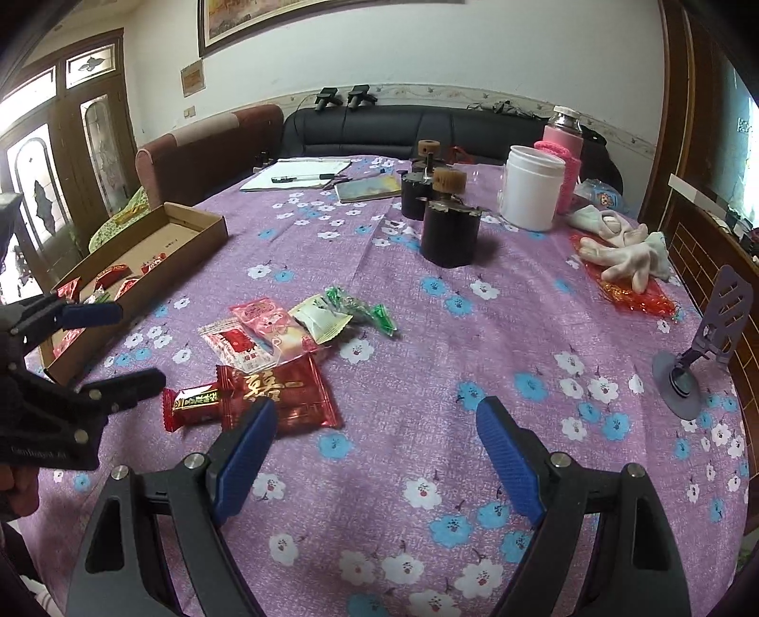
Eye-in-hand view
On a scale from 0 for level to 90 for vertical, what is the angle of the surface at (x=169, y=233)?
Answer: approximately 4°
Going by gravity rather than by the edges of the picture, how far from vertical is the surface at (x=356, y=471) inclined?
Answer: approximately 90°
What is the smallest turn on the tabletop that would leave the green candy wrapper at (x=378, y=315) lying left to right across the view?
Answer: approximately 37°
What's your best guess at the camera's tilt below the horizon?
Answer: approximately 43°
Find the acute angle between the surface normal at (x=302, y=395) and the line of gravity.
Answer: approximately 27°
